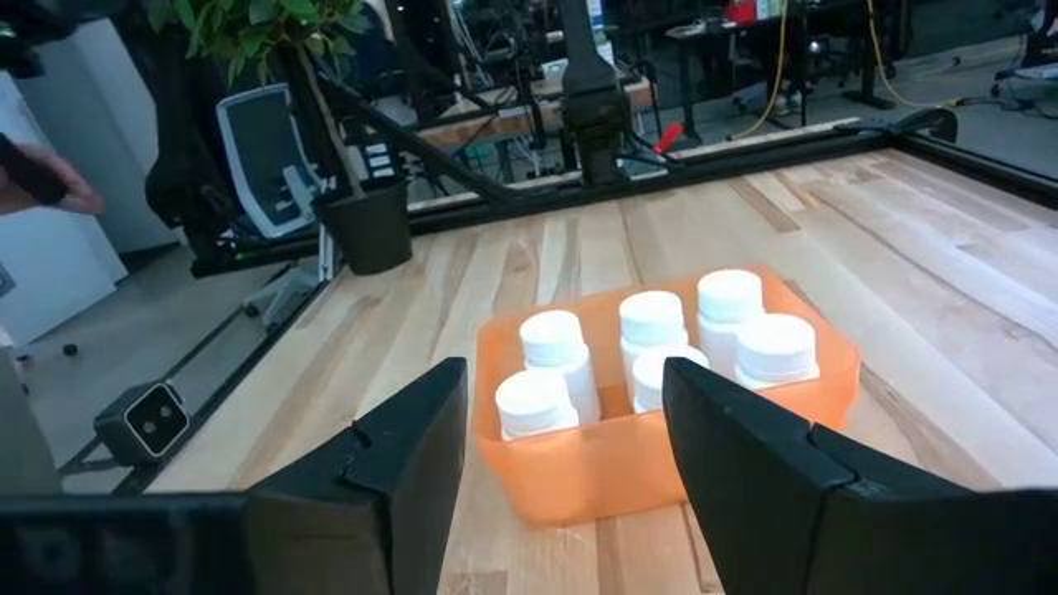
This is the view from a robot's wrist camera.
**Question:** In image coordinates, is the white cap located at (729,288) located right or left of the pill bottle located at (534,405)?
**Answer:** Right

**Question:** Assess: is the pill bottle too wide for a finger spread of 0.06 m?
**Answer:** No

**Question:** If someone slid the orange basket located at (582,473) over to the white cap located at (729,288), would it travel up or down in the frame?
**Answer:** Up

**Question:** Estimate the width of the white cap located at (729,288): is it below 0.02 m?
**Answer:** No

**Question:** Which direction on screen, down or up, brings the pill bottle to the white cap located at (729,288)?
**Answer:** Up

